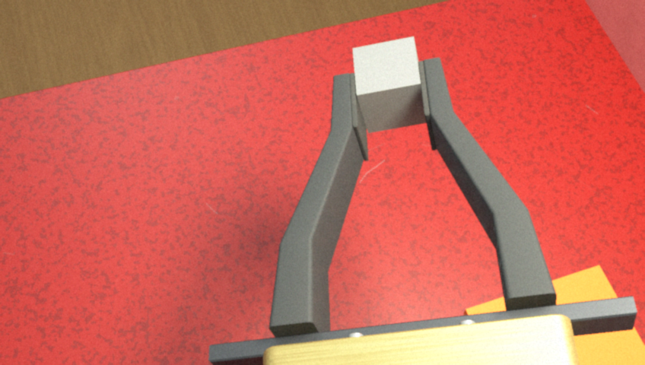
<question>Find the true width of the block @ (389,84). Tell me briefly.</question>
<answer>Just about 0.9 inches.</answer>
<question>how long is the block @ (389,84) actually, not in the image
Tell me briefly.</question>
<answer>1.3 inches or so.</answer>
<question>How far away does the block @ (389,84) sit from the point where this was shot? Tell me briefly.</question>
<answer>It's 11.4 inches away.</answer>
